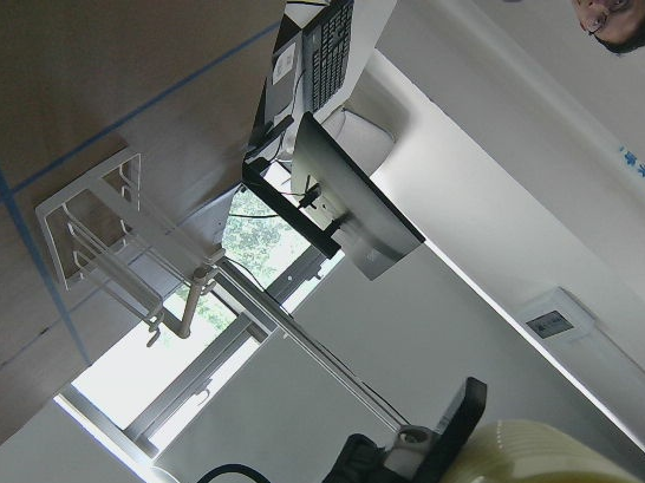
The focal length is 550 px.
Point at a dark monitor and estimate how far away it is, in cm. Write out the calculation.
Pixel: (343, 201)
Opposite edges: (294, 148), (397, 260)
Size in the image = √((397 − 294)² + (260 − 148)²) = 152 px
Actual size ≈ 31.2 cm
Depth = focal length × actual size / size in the image = 550 × 31.2 / 152 = 112.9 cm
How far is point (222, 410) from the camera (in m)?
2.416
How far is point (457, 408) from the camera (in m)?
0.209
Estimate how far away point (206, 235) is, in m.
1.188
